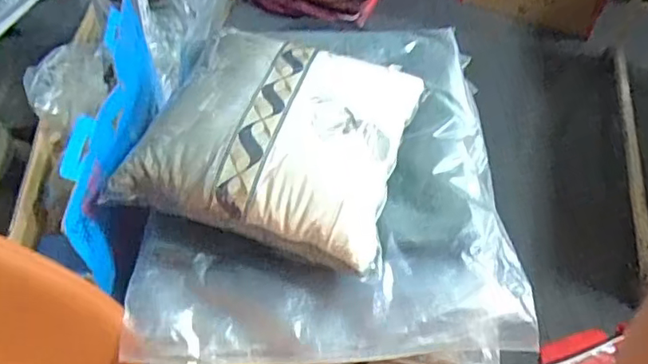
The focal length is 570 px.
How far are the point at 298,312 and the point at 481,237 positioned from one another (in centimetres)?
27.7

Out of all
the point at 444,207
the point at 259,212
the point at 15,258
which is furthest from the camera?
the point at 444,207

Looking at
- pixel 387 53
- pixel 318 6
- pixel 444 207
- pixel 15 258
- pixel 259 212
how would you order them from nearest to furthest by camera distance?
pixel 15 258 < pixel 259 212 < pixel 444 207 < pixel 387 53 < pixel 318 6

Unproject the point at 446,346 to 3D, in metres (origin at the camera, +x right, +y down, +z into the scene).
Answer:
(0.163, 0.219, 0.758)

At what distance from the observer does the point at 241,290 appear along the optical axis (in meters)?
0.804

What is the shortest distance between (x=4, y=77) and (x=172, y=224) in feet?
1.920

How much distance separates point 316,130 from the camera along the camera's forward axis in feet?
2.613

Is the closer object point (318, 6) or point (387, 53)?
point (387, 53)

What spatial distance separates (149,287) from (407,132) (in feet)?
1.494

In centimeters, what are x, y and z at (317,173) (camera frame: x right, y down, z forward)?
(-0.9, -1.1, 76.3)

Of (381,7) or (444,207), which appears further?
(381,7)

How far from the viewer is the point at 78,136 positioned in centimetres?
83.3

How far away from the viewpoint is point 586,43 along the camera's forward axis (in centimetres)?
200.5

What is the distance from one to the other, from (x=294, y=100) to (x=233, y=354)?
35.9cm

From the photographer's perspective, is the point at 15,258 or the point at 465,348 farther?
the point at 465,348

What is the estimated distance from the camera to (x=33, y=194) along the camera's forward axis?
84.7cm

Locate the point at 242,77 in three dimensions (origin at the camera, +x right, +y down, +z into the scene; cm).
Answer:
(-12.5, -15.9, 86.8)

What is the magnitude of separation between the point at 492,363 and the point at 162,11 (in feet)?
3.799

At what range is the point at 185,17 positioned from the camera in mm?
1485

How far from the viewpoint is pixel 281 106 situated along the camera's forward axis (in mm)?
814

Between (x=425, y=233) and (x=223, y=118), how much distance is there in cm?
33.2

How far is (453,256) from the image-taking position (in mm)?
791

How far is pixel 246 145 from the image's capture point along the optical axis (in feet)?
2.567
